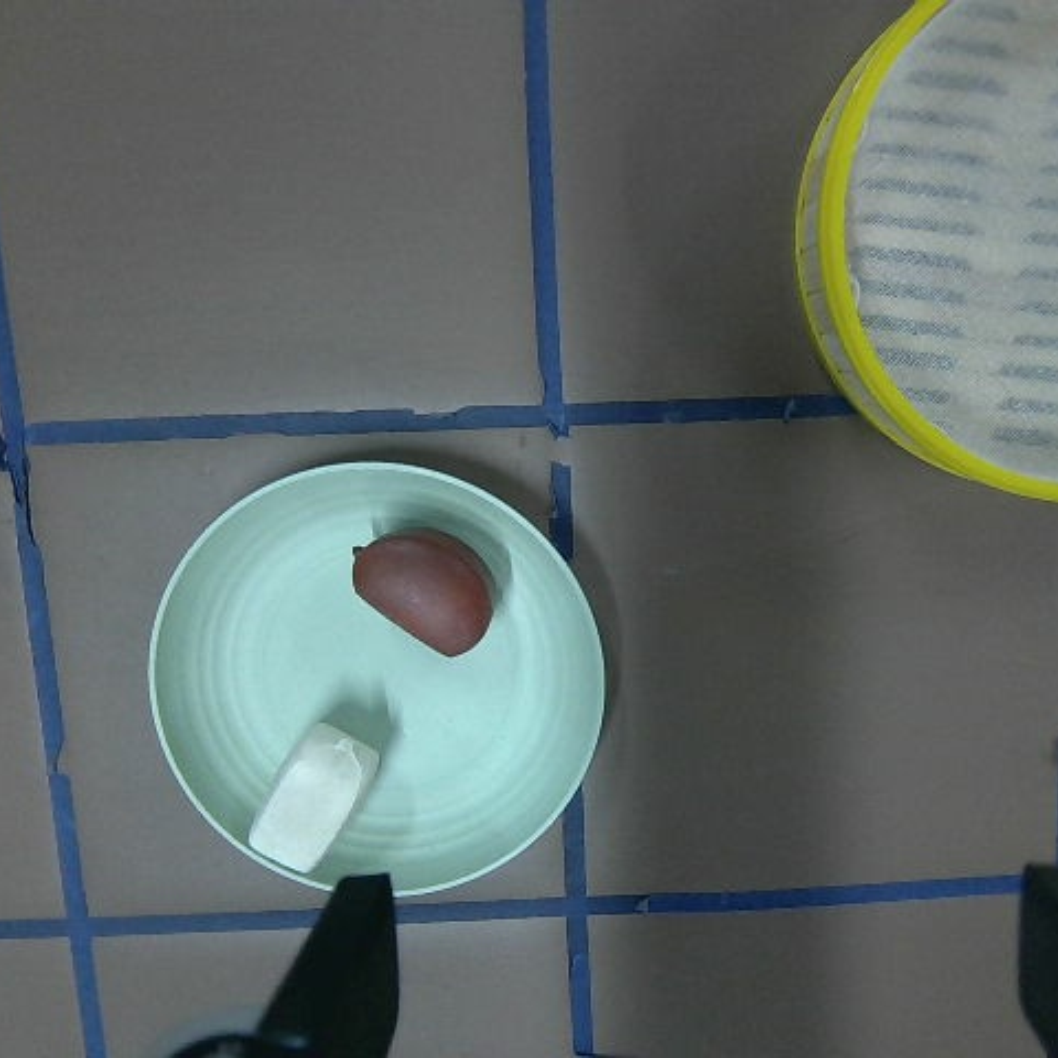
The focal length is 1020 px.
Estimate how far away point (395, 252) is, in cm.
44.7
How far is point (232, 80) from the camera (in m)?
0.433
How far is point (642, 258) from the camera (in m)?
0.450
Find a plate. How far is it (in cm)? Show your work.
Pixel: (508, 730)
Endpoints: (151, 658), (605, 696)
Size in the image = √((605 - 151)² + (696 - 658)²) = 456 px
True size ≈ 20.0 cm
Depth = focal length · true size / size in the image = 1020 · 20.0 / 456 = 44.7 cm
